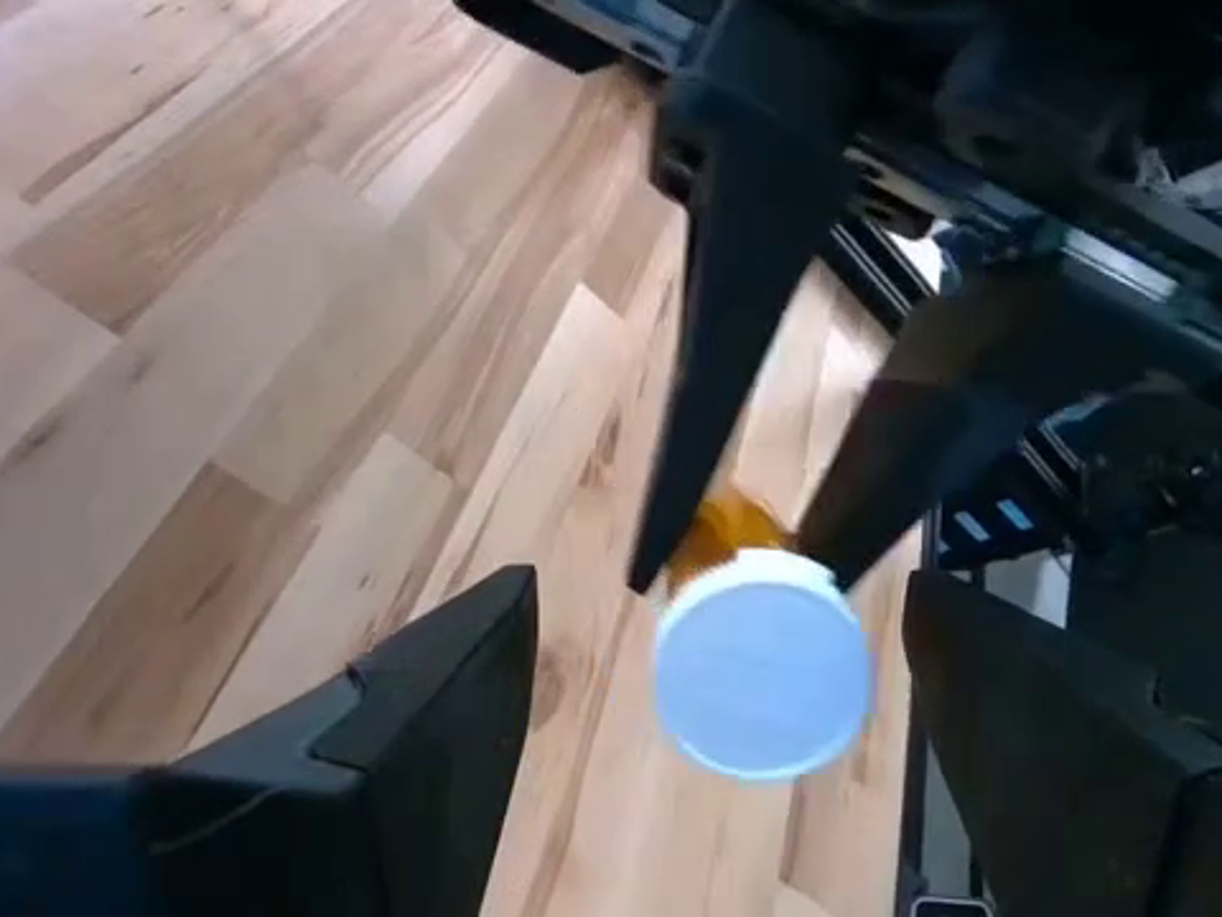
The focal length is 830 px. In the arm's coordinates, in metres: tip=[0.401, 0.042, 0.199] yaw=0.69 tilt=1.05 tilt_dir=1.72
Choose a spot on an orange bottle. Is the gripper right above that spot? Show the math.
Orange bottle: pixel (762, 655)
Spot straight below the gripper: (738, 609)
Gap right in the picture ≈ 0.003 m
Gap up in the picture ≈ -0.006 m
Picture right, in the arm's axes = (cos(yaw), sin(yaw)) = (cos(0.69), sin(0.69)) = (0.771, 0.637)
Picture up, in the arm's axes = (-sin(yaw), cos(yaw)) = (-0.637, 0.771)
Move = gap right × picture right + gap up × picture up = 0.003 × (0.771, 0.637) + (-0.006) × (-0.637, 0.771) = (0.006, -0.003) m
New position = tip + move = (0.401, 0.042) + (0.006, -0.003) = (0.407, 0.039) m
Length of the move = √(0.006² + (-0.003)²) = 0.007 m
Lined up (within 0.02 m)? 0.007 < 0.02, so yes
